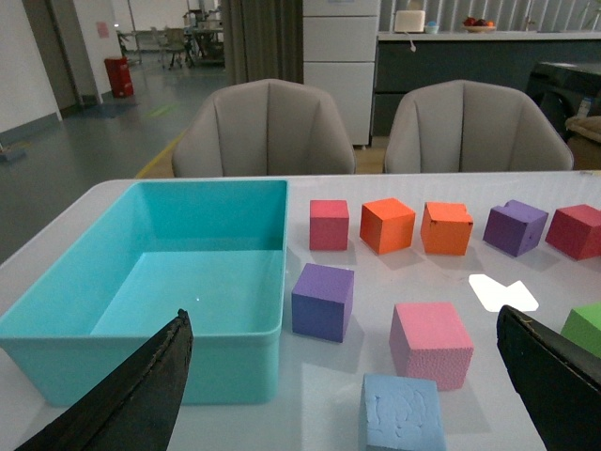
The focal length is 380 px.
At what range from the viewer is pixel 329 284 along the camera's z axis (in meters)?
0.409

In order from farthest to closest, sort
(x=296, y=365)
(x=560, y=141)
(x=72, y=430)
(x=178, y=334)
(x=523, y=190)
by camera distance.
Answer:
(x=560, y=141) > (x=523, y=190) > (x=296, y=365) > (x=178, y=334) > (x=72, y=430)

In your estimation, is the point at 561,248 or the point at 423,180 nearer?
the point at 561,248

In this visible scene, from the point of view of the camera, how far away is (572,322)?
377 mm

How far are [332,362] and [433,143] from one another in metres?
0.805

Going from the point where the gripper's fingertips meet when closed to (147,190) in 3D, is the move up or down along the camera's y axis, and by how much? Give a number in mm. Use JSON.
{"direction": "up", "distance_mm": 84}

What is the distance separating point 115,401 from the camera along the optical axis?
68 millimetres

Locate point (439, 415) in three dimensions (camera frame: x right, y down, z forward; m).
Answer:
(0.104, 0.138, 0.279)

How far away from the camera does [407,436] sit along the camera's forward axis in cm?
26.5

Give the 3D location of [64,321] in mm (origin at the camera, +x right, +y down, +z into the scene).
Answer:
(-248, 95, 390)

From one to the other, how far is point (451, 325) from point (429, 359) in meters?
0.040

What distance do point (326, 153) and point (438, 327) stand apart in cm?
67.4

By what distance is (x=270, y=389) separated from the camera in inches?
13.54

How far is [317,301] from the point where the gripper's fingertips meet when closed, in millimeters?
295

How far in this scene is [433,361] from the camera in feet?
1.112

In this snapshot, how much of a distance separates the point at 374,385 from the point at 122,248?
388 mm

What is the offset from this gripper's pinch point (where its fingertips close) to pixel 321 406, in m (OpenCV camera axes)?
(0.011, 0.144, 0.251)

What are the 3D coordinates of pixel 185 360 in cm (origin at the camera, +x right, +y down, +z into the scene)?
(-2.9, 3.3, 9.5)

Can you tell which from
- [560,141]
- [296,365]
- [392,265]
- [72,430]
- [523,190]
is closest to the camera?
[72,430]

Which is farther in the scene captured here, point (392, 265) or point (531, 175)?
point (531, 175)

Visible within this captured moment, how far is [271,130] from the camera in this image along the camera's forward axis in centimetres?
100.5

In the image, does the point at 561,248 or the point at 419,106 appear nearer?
the point at 561,248

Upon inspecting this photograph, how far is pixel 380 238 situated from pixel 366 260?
40 mm

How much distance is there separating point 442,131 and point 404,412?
90.5 cm

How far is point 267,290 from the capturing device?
499 millimetres

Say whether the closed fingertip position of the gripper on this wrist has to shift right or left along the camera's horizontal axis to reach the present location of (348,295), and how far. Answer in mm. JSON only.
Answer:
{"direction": "right", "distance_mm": 43}

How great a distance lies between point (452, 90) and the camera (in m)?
1.038
